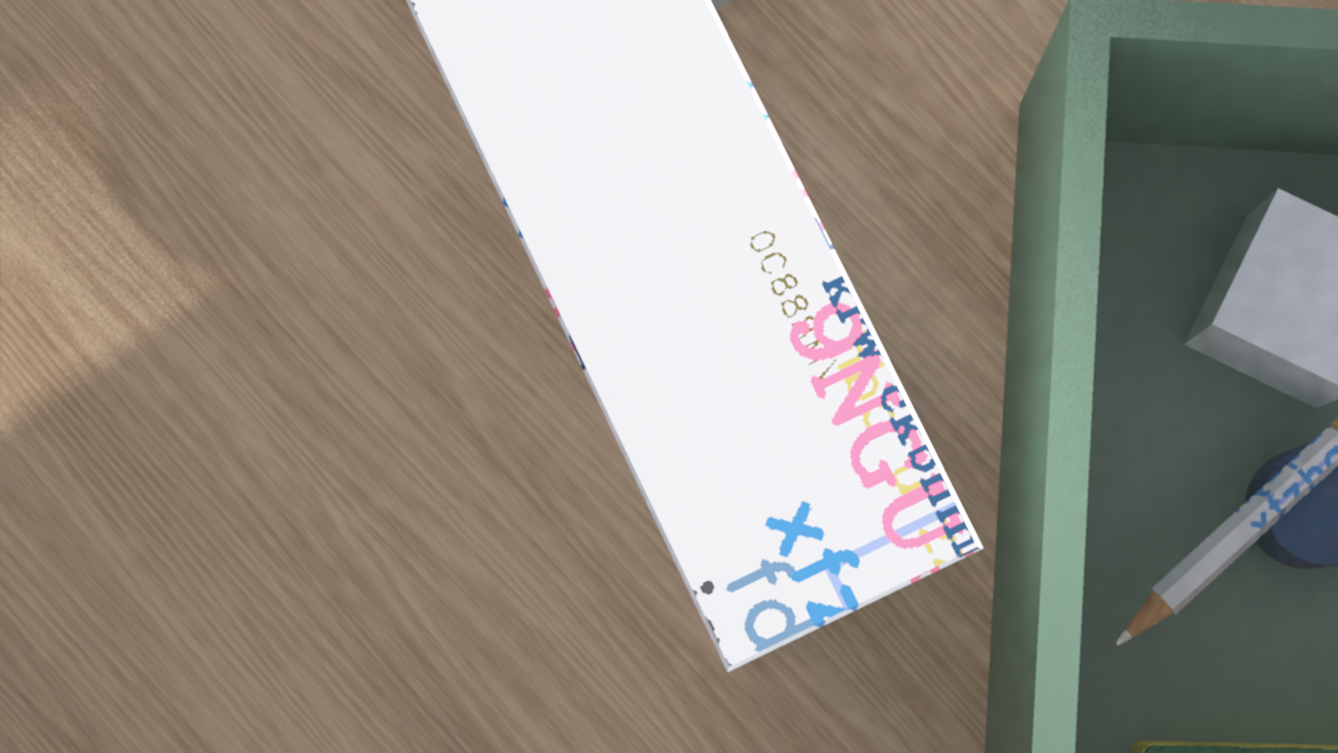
What's the camera's distance to the box located at [702, 308]?
a) 60.6 cm b) 29.9 cm c) 42.6 cm

c)

i need the depth for the point at [697, 1]
a) 204.2 cm b) 19.9 cm c) 43.3 cm d) 94.0 cm

c)

Judge whether the point at [788, 264] lies more than 50 cm away from the camera.
a) No b) Yes

a)

